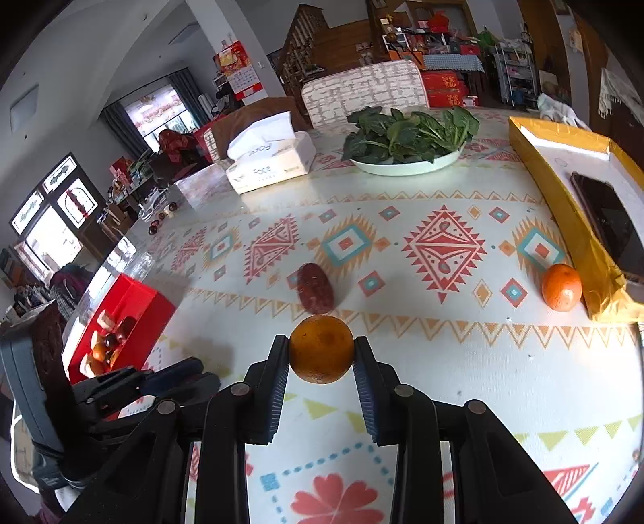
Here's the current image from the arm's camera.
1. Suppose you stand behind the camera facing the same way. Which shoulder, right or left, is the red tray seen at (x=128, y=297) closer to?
left
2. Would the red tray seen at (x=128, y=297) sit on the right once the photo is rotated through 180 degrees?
yes
